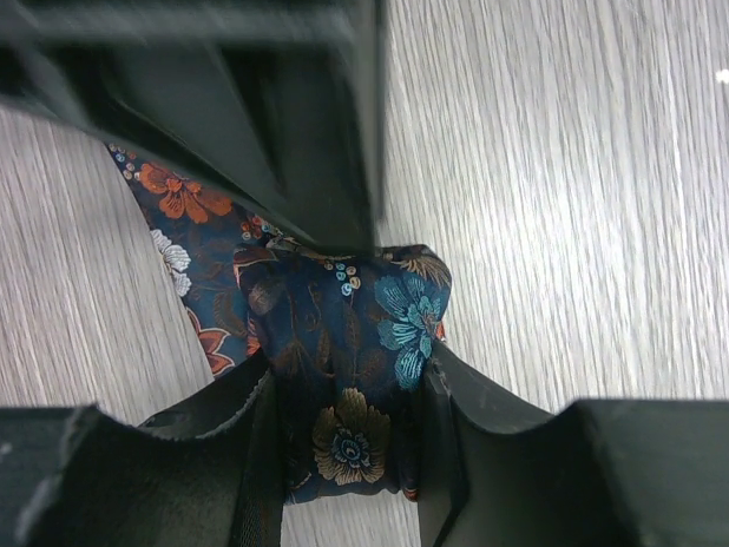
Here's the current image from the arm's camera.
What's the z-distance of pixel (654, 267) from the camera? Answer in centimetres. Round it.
16 centimetres.
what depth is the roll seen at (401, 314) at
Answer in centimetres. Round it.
11 centimetres.
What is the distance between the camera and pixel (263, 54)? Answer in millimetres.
85 millimetres.
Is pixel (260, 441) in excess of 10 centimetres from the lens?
No.
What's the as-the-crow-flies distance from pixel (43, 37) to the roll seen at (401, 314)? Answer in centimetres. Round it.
9 centimetres.
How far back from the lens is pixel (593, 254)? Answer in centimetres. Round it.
16 centimetres.
